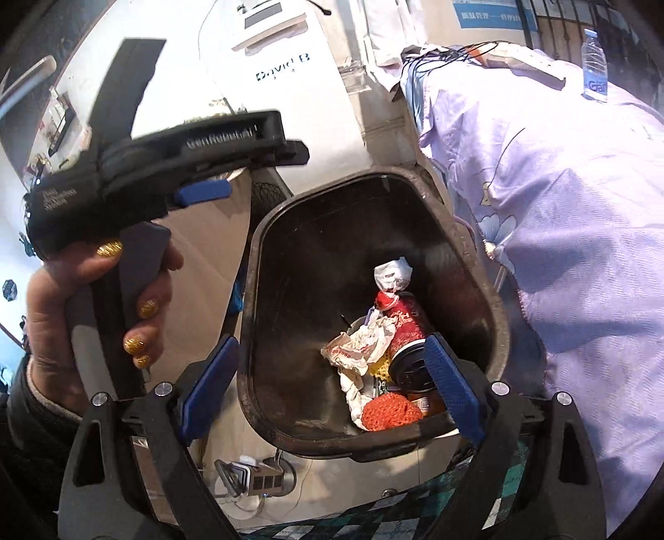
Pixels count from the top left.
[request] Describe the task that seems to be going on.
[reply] Picking up or dropping trash in a bin.
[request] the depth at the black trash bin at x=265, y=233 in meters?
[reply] Roughly 0.312 meters
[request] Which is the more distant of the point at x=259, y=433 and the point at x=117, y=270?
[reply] The point at x=259, y=433
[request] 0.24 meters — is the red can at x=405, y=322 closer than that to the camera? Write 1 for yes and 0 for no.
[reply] 0
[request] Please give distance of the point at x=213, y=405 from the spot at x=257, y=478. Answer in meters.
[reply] Roughly 0.649 meters
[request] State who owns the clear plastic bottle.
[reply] Can't tell from the photo.
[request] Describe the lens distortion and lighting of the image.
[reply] Wide-angle fisheye distortion, with bright indoor lighting.
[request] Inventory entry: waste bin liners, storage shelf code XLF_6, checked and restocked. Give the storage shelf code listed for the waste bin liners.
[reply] The storage shelf code for the waste bin liners is XLF_6.
